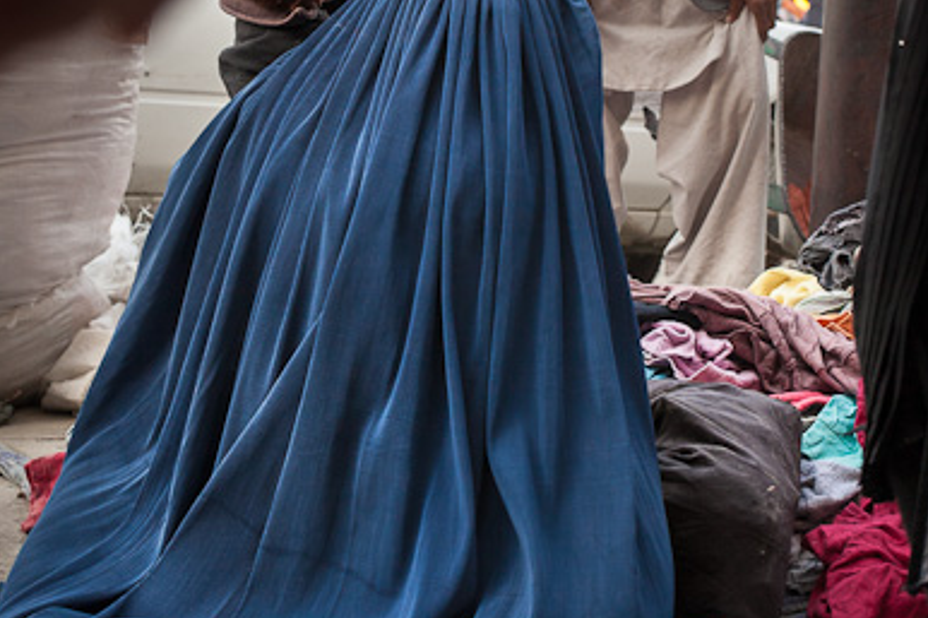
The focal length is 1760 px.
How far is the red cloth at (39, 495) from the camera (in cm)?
392.6
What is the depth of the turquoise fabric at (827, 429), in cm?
398.8
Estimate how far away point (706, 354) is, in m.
4.131
